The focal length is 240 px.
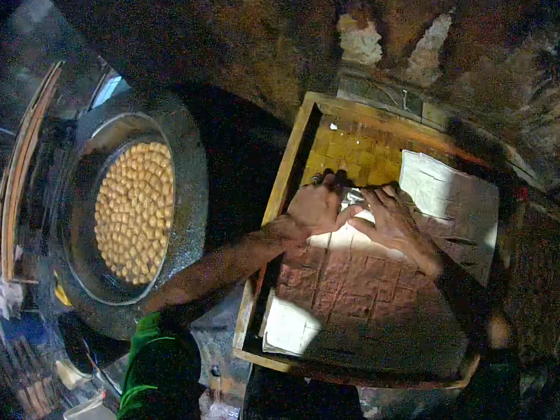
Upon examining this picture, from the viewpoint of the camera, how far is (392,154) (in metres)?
0.479

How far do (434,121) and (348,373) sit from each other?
0.845 metres

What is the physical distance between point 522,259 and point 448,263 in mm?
288

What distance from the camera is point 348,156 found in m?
0.489

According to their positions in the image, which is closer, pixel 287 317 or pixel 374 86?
pixel 287 317

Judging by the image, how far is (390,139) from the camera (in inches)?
18.91

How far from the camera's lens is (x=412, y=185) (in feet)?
1.466

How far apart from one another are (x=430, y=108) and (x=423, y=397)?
0.943m

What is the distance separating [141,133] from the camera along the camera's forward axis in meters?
1.048

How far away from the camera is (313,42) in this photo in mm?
726

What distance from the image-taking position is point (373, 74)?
69.3 centimetres

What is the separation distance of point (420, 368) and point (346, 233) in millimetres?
398

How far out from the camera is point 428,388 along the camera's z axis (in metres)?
0.377

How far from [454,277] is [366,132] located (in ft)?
1.304

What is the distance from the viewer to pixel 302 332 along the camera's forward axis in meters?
0.440

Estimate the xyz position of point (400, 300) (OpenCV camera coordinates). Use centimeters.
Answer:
(24.8, 19.2, 41.8)

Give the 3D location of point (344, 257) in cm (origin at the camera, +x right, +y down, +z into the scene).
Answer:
(12.7, 9.4, 44.3)

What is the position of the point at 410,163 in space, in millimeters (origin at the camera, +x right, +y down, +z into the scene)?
(284, -105, 453)

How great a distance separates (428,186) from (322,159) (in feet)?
0.818
